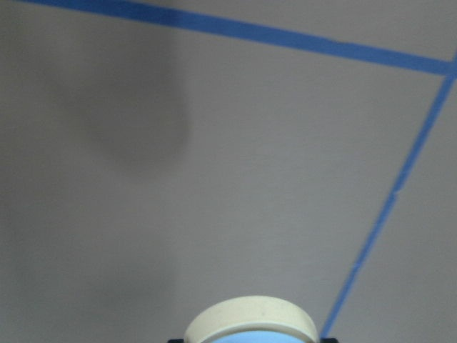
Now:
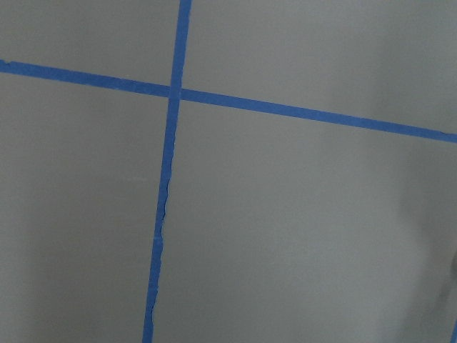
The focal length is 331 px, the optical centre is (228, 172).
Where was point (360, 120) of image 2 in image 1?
[180, 16]
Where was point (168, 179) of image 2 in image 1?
out of view
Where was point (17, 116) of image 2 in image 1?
out of view
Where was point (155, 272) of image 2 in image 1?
out of view
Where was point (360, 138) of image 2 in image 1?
[186, 48]
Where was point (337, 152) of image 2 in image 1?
[145, 72]
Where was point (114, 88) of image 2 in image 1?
out of view
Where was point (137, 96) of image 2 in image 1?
out of view
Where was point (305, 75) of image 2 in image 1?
out of view
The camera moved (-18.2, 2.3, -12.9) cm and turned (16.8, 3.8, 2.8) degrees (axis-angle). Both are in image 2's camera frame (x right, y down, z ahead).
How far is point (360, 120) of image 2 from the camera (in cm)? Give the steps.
In image 1: (180, 16)
Lens distortion: small
With the camera's turn undone = (180, 16) rotated by (-16.8, -3.8, -2.8) degrees = (158, 125)
Parallax in x = 158 - 360 = -202 px
Pixels from centre = 158 - 228 = -70 px
Depth = (focal length × move right - pixels from centre × move ahead) / parallax = (331 × (-18.2) - (-70) × (-12.9)) / (-202) = (-6024.2 - 903) / (-202) = -6927.2 / (-202) = 34.3 cm
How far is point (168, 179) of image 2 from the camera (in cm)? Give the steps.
In image 1: out of view, so can't triangulate
Depth by eye ≈ 31.1 cm
